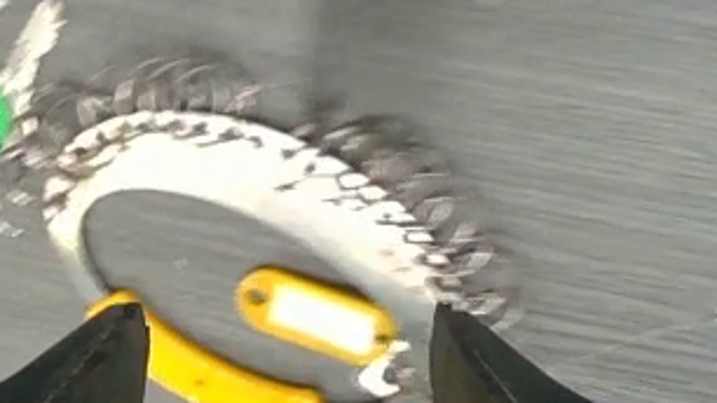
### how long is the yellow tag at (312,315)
About 5.0 centimetres.

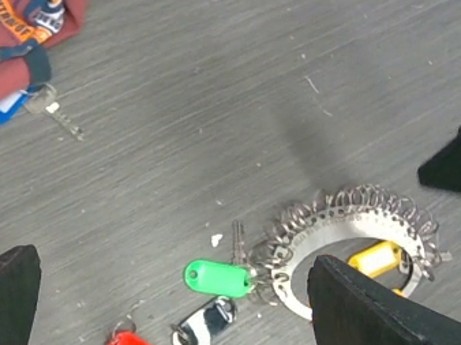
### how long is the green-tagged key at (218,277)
About 5.2 centimetres.

